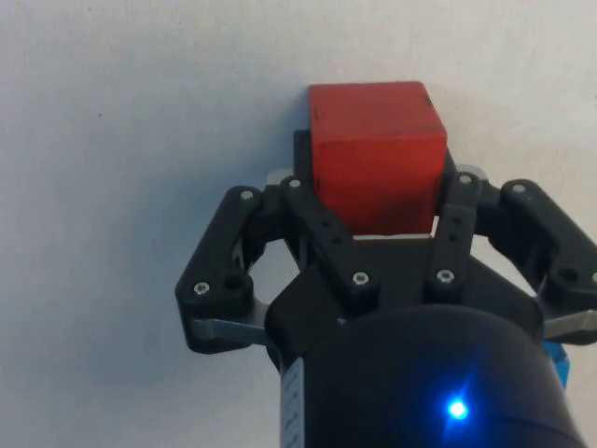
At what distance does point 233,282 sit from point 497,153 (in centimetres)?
16.6

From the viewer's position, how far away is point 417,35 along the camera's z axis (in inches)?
9.22

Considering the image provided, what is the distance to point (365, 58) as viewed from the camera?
239 mm

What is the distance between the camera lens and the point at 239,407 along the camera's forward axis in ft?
1.26

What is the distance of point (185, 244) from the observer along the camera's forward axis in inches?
11.69

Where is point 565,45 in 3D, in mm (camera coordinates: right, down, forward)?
(111, -79, 239)

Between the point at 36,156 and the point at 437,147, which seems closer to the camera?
the point at 437,147

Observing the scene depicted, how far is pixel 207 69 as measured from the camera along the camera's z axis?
240mm

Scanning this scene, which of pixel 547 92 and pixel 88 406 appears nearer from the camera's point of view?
pixel 547 92

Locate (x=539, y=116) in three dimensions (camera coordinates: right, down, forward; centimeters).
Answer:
(10.8, -5.3, 25.9)

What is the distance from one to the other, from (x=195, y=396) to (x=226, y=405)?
22mm

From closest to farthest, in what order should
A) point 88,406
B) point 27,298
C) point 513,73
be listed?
point 513,73, point 27,298, point 88,406

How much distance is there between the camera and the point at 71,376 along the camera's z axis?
35.9 cm

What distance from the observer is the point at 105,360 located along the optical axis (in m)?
0.35

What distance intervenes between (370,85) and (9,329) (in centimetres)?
24.8

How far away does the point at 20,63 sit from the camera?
23.6 centimetres

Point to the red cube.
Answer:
(375, 149)

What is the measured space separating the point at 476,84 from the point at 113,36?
0.15 meters
